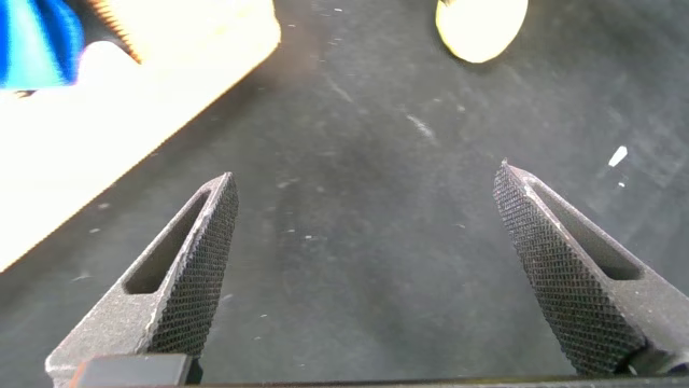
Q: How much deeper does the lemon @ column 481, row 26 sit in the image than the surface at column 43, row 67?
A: 0.052 m
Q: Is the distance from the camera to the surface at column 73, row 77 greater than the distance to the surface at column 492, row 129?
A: No
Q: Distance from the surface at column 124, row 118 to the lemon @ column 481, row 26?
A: 0.255 m
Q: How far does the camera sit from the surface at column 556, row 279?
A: 0.086 m
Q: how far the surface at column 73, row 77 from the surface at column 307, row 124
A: 0.151 m
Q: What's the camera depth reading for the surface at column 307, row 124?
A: 0.263 m
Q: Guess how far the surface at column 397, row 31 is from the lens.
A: 0.294 m
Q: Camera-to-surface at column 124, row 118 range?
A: 0.216 m
